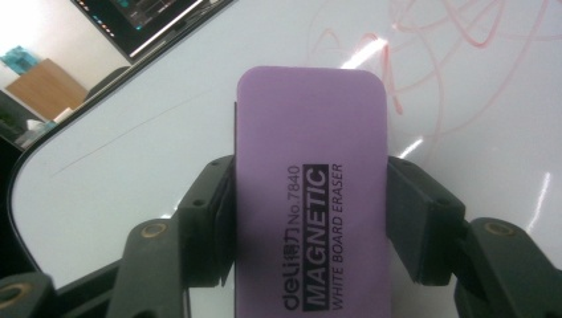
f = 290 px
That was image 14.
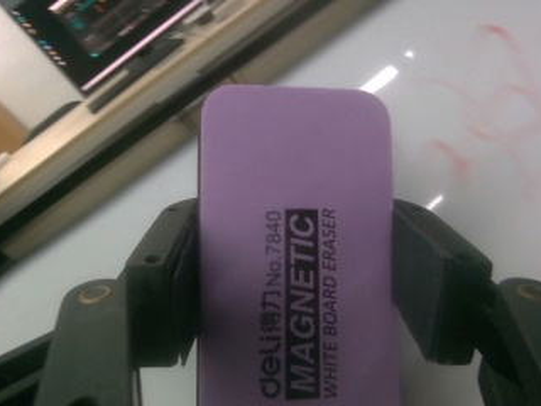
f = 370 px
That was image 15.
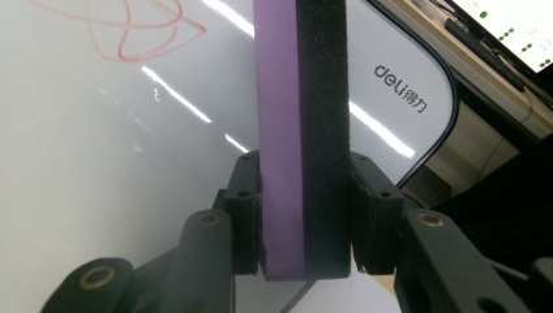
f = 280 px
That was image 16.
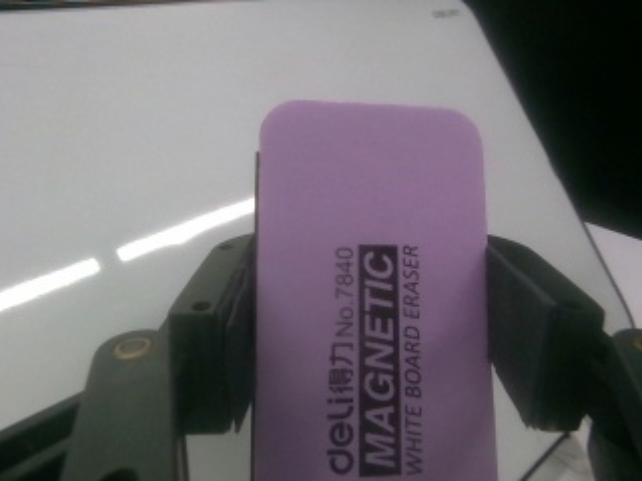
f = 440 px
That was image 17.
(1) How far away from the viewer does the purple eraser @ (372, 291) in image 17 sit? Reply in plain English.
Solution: Seen from the camera, the purple eraser @ (372, 291) in image 17 lies at a depth of 0.092 meters.
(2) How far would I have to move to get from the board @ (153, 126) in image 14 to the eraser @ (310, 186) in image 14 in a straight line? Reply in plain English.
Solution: The direct distance between the board @ (153, 126) in image 14 and the eraser @ (310, 186) in image 14 works out to 0.078 meters.
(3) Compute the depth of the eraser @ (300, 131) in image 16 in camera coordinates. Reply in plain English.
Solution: As far as I can tell, the eraser @ (300, 131) in image 16 is 0.082 meters from the camera.
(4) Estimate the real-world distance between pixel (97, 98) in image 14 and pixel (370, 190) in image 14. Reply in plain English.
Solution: The segment joining pixel (97, 98) in image 14 and pixel (370, 190) in image 14 has a length of 0.124 meters.
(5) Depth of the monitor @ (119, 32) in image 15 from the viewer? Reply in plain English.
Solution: The monitor @ (119, 32) in image 15 appears at a camera distance of 1.512 meters.
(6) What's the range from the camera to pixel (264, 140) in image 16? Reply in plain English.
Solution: The scene depth at pixel (264, 140) in image 16 is 0.083 meters.
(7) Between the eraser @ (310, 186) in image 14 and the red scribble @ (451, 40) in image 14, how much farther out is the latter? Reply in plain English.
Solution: The offset in depth of the red scribble @ (451, 40) in image 14 relative to the eraser @ (310, 186) in image 14 is 0.031 meters.
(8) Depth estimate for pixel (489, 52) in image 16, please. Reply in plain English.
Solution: The camera sees pixel (489, 52) in image 16 at a depth of 1.224 meters.
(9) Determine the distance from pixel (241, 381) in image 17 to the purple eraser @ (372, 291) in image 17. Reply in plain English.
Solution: Pixel (241, 381) in image 17 and the purple eraser @ (372, 291) in image 17 sit about 0.032 meters from each other.
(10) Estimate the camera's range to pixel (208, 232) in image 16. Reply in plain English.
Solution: As far as I can tell, pixel (208, 232) in image 16 is 0.064 meters from the camera.
